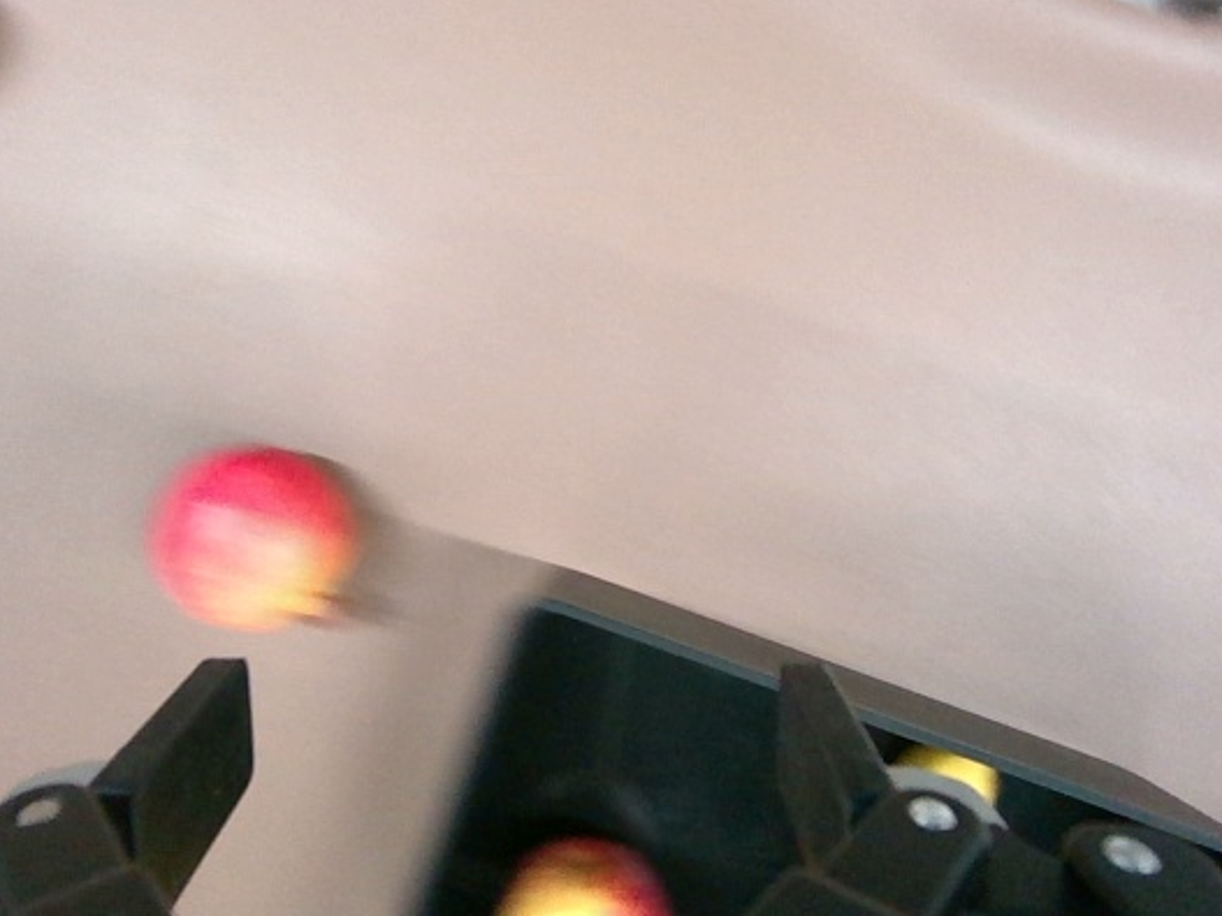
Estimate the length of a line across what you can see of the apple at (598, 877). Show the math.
Physical size ≈ 6.1 cm
Edge pixels: (515, 877), (655, 877)
Apparent size = 655 − 515 = 140 px
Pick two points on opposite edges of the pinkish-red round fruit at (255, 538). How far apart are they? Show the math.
Physical size ≈ 7.5 cm
Edge pixels: (255, 448), (255, 629)
Apparent size = 629 − 448 = 181 px
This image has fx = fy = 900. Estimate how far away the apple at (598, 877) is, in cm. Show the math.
Distance from the camera = focal length × physical size ÷ apparent size = 900 × 6.1 ÷ 140 = 39.2 cm
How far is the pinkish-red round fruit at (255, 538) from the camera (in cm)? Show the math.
Distance from the camera = focal length × physical size ÷ apparent size = 900 × 7.5 ÷ 181 = 37.3 cm
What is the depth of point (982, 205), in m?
0.418
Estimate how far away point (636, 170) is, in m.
0.425
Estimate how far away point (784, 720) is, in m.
0.146
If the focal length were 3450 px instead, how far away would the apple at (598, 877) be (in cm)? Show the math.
Distance from the camera = focal length × physical size ÷ apparent size = 3450 × 6.1 ÷ 140 = 150.3 cm
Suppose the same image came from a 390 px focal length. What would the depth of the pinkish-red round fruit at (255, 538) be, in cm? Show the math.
Distance from the camera = focal length × physical size ÷ apparent size = 390 × 7.5 ÷ 181 = 16.2 cm
